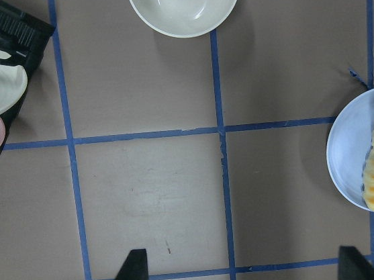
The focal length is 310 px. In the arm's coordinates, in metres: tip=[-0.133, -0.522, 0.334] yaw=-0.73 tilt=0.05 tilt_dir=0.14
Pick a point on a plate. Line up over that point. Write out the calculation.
Plate: pixel (345, 153)
Where the gripper would land: (219, 162)
Gap right in the picture ≈ 0.205 m
Gap up in the picture ≈ 0.010 m
Picture right, in the arm's axes = (cos(yaw), sin(yaw)) = (cos(-0.73), sin(-0.73)) = (0.745, -0.667)
Picture up, in the arm's axes = (-sin(yaw), cos(yaw)) = (0.667, 0.745)
Move = gap right × picture right + gap up × picture up = 0.205 × (0.745, -0.667) + 0.010 × (0.667, 0.745) = (0.159, -0.129) m
New position = tip + move = (-0.133, -0.522) + (0.159, -0.129) = (0.026, -0.651) m
Length of the move = √(0.159² + (-0.129)²) = 0.205 m
Lined up before the move (within 0.02 m)? 0.205 ≥ 0.02, so no
